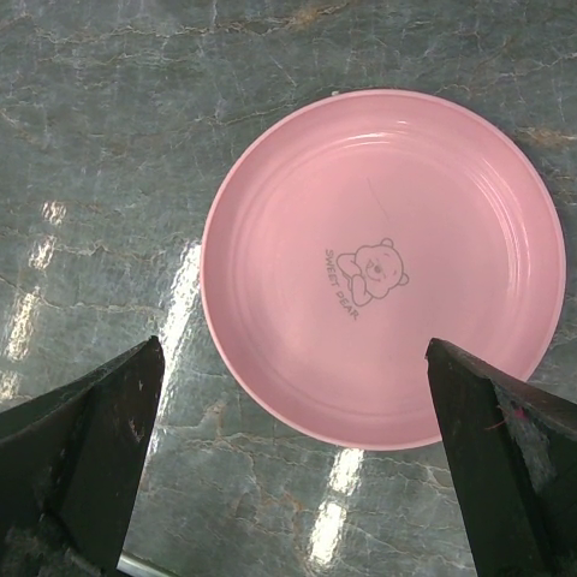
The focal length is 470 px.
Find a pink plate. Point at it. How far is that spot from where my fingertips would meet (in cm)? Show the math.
Where the fingertips would meet: at (294, 355), depth ≈ 14.9 cm
Pink plate: at (381, 225), depth ≈ 28.0 cm
Ahead = object depth − fingertip depth = 28.0 − 14.9 = 13.1 cm
Right of the fingertips ≈ 5.0 cm
Down from the fingertips ≈ -5.9 cm
Straight-line distance = √(ahead² + right² + down²) = √(13.1² + 5.0² + (-5.9)²) = 15.2 cm
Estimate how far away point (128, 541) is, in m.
0.31
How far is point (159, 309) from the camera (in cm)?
31.0
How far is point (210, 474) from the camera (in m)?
0.30
